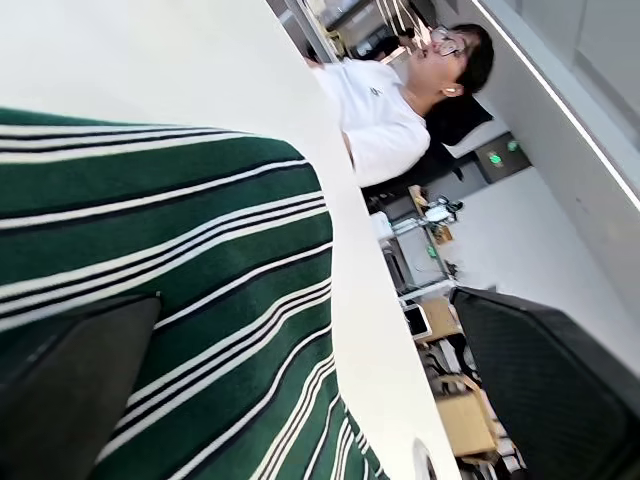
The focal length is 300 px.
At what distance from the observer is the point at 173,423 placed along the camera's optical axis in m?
0.089

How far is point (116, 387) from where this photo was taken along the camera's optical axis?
0.068m

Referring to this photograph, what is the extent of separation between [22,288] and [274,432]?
0.095m

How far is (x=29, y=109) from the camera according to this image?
8.7cm

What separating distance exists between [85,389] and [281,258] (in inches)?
3.84

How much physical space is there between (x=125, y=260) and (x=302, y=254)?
0.088 metres

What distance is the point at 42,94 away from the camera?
92 millimetres

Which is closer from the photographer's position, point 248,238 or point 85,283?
point 85,283

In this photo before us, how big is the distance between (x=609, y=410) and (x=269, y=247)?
0.123 m

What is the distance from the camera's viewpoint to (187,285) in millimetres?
107

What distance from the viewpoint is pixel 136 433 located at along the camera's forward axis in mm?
81

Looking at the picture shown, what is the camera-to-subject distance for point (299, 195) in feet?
0.568

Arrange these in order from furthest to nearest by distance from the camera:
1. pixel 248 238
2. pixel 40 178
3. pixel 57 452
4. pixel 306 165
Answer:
1. pixel 306 165
2. pixel 248 238
3. pixel 40 178
4. pixel 57 452

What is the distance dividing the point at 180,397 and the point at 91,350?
3.9cm

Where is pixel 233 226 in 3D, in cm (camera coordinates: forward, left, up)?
(13.0, 3.5, 1.6)

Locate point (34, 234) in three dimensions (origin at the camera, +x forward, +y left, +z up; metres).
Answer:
(0.077, 0.072, 0.007)

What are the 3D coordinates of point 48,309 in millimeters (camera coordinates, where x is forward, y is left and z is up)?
(75, 66, -11)

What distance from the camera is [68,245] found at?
3.26 inches

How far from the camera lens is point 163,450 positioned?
84 millimetres

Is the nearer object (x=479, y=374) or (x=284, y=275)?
(x=479, y=374)

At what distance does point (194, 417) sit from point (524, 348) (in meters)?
0.092

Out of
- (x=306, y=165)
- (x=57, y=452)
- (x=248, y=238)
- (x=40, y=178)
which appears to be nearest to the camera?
(x=57, y=452)

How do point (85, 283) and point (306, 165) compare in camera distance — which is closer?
point (85, 283)
